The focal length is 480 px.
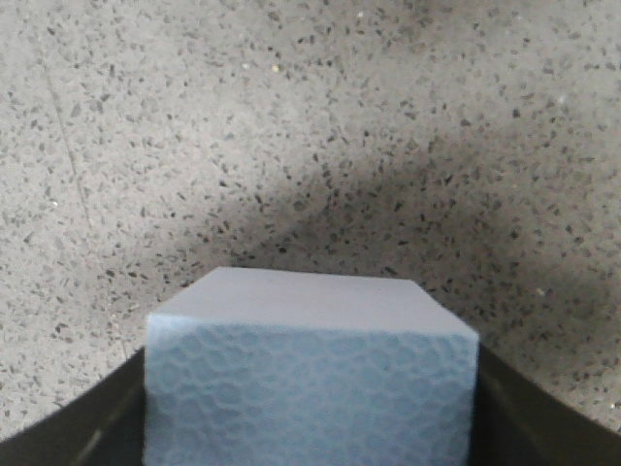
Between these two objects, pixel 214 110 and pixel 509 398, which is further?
pixel 214 110

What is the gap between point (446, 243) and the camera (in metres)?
0.144

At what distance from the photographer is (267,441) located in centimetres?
8.6

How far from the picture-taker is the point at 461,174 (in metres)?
0.143

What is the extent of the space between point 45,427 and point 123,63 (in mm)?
112

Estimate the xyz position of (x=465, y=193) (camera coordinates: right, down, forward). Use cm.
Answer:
(4.7, -0.8, 14.3)

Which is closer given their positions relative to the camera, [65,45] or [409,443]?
[409,443]

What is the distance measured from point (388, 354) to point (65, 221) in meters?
0.114

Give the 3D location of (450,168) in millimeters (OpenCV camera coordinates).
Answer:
(43, -16, 143)

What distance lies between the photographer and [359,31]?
144mm

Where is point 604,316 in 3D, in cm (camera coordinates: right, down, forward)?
(8.7, 2.8, 14.2)

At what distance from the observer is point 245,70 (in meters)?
0.146

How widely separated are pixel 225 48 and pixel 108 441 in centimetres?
11.5

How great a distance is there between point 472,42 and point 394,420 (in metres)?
0.110

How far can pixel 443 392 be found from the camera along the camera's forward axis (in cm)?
8.5

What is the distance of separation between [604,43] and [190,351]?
0.142 m

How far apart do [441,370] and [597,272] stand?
8.4 cm

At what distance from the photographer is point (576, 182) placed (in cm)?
14.1

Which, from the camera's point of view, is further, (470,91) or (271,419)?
(470,91)

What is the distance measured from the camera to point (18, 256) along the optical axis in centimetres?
15.2

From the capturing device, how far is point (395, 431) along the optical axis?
0.085m
